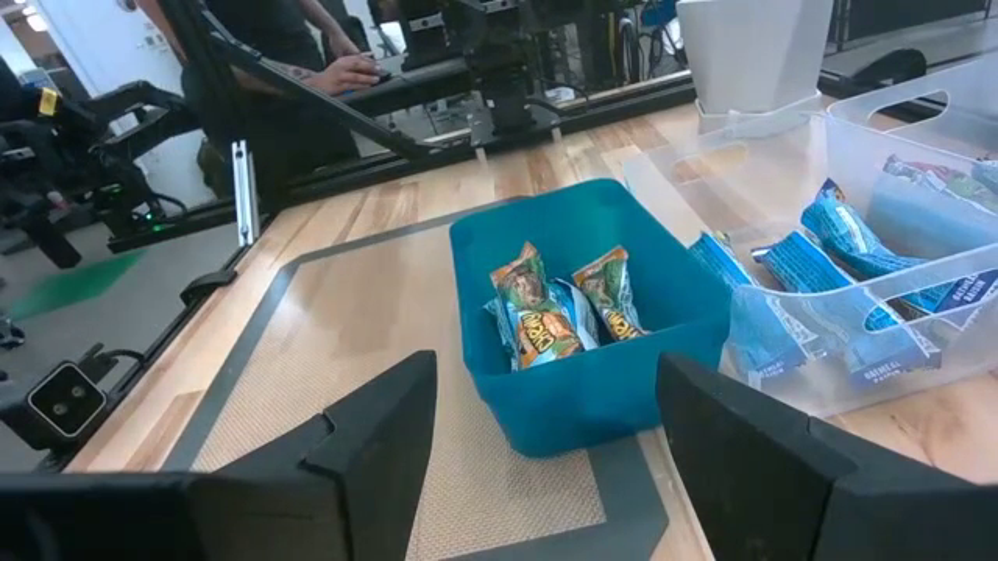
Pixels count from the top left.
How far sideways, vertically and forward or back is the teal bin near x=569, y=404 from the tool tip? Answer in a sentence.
Reaching the teal bin means the fingers travel 2.2 cm to the right, 8.0 cm down and 10.6 cm forward.
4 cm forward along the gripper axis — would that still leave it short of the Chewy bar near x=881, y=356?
Yes.
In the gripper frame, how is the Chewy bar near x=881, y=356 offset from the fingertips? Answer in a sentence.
Using the gripper's own axes, the move from the fingertips to the Chewy bar near x=881, y=356 is 15.9 cm to the right, 5.3 cm down and 10.2 cm forward.
